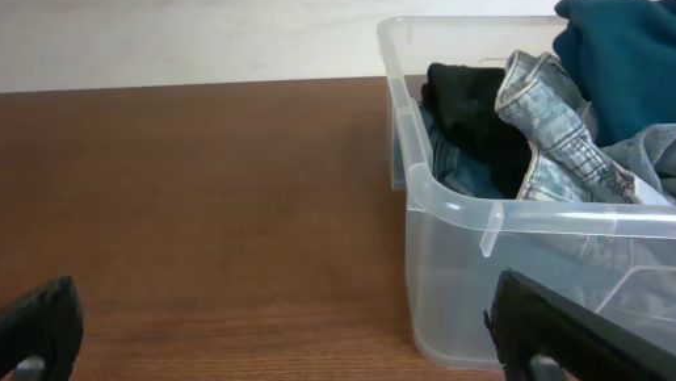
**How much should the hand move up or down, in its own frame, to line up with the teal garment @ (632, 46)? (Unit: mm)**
6 mm up

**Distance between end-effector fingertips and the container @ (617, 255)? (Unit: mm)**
172 mm

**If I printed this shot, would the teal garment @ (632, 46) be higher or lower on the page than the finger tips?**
higher

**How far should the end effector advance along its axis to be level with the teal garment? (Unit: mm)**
218 mm

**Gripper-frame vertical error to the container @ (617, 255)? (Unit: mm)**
53 mm down

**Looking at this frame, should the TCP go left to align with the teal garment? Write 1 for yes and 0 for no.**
0

